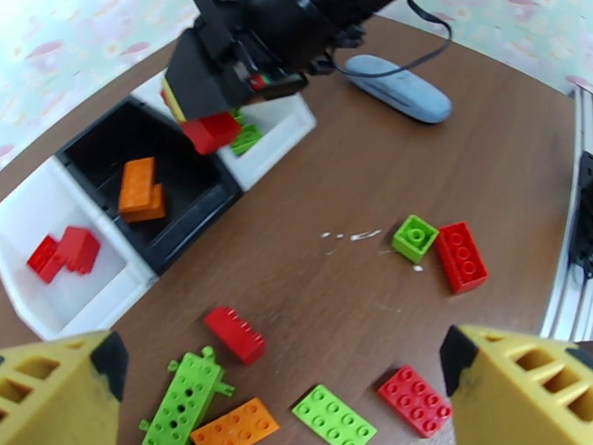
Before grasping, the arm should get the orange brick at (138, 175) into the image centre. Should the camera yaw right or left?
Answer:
left
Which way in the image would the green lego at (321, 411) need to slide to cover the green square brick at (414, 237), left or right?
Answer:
right
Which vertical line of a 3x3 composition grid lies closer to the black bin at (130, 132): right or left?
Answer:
left
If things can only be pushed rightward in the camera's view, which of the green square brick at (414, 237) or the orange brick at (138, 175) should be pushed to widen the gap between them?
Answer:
the green square brick
